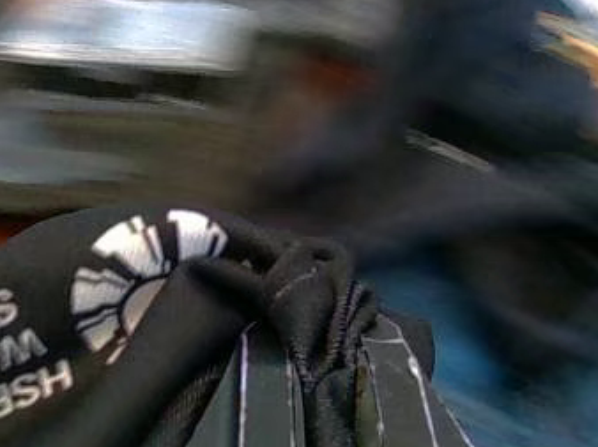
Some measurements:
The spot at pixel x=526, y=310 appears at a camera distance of 0.267 m.
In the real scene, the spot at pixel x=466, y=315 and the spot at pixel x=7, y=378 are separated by 0.195 m, point to point.
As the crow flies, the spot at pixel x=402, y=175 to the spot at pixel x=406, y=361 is 0.244 m.
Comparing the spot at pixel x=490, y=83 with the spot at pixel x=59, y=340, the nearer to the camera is the spot at pixel x=59, y=340.
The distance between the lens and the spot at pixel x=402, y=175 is 0.328 m.
